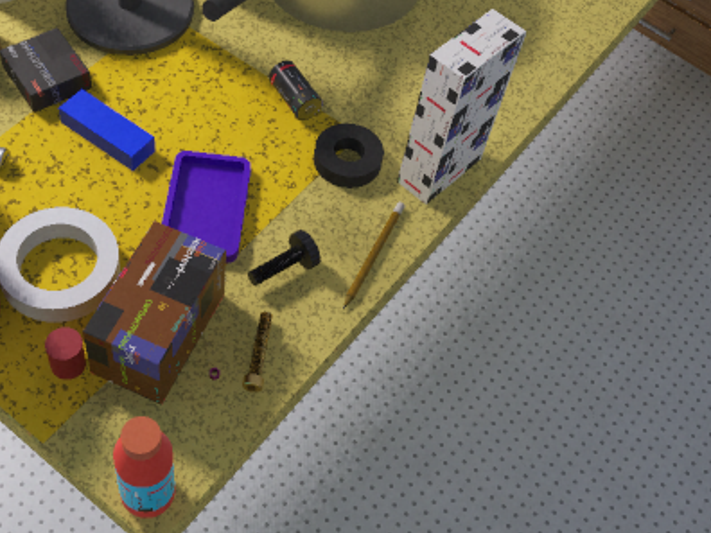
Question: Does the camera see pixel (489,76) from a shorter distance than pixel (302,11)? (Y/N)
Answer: Y.

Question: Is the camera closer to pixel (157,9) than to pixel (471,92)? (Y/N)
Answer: N.

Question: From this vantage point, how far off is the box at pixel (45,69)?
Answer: Around 105.6 cm.

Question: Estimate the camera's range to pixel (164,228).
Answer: Around 90.4 cm.

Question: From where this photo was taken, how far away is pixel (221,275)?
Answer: Around 92.2 cm.

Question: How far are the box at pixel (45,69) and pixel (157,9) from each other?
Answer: Around 15.8 cm.

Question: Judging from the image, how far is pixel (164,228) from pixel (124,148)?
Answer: Around 15.4 cm.

